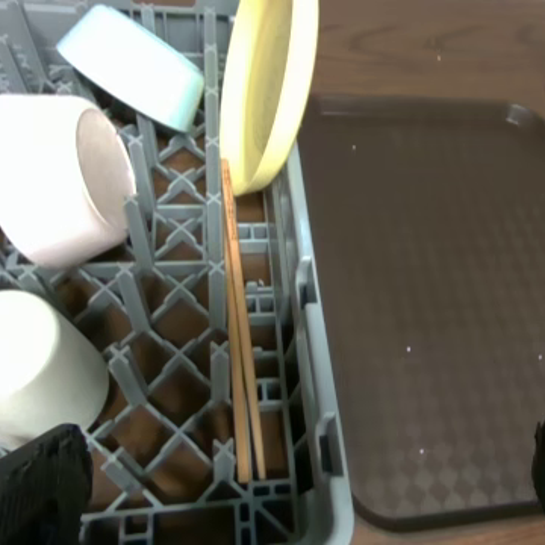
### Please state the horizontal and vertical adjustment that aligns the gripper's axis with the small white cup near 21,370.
Shift 13.6 cm left and 7.4 cm down.

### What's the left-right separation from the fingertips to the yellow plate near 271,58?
2.6 cm left, roughly.

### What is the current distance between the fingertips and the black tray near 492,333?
The gap is 34.6 cm.

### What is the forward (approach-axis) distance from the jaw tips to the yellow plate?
The yellow plate: 36.6 cm.

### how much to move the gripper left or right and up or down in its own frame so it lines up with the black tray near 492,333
Move the gripper 15.5 cm right and 15.0 cm down.

